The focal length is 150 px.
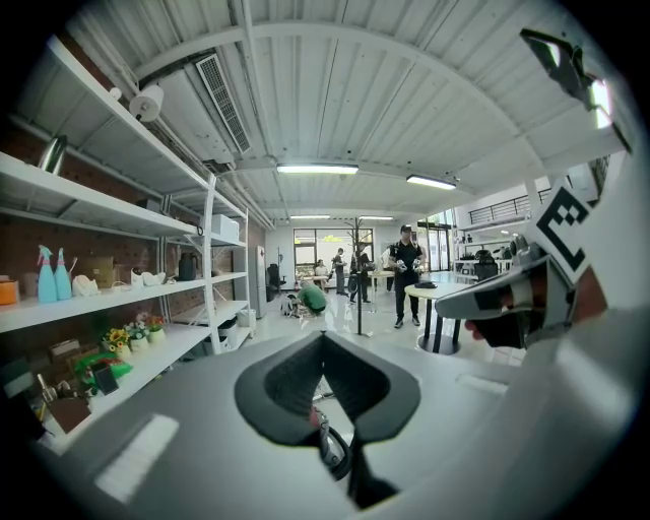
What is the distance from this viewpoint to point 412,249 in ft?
7.040

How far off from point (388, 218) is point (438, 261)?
237.9 centimetres

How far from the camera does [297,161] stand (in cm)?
221.4

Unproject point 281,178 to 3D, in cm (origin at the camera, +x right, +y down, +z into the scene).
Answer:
(-80.9, -160.3, 280.7)

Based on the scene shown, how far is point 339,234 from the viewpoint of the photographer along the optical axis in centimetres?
476.5

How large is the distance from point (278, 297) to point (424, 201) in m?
5.345

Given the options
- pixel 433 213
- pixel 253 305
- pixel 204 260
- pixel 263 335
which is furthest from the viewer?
pixel 433 213

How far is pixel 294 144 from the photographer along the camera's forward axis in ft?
6.190

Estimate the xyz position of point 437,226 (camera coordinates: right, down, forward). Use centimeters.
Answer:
(405.5, -112.2, 465.5)

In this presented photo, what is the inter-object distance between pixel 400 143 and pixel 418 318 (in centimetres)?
291.2

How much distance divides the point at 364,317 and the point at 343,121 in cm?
312.4

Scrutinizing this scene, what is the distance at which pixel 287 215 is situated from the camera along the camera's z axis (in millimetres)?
4590

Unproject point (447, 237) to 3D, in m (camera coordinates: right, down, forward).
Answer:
(4.482, -0.774, 4.618)

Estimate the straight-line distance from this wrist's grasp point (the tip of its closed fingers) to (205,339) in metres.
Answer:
1.742

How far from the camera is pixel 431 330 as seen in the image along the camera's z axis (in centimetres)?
187.5

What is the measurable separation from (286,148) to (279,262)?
3.398 meters

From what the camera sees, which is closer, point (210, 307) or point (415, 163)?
point (210, 307)

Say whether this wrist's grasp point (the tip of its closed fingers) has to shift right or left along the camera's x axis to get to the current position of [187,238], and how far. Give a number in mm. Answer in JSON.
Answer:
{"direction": "left", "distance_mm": 1173}

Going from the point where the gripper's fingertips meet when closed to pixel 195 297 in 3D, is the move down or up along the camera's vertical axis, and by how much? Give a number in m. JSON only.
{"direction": "down", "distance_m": 0.447}

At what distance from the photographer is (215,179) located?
1.166 metres

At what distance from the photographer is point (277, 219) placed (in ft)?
15.621

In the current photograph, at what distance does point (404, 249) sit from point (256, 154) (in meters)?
2.715

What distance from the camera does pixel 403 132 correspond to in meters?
1.592

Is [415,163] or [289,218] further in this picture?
[289,218]

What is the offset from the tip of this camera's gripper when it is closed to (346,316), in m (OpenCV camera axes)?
(0.475, 1.099, 2.823)

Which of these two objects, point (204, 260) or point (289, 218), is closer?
point (204, 260)

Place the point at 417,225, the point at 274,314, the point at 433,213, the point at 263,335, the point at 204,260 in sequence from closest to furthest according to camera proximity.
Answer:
the point at 204,260, the point at 263,335, the point at 274,314, the point at 433,213, the point at 417,225
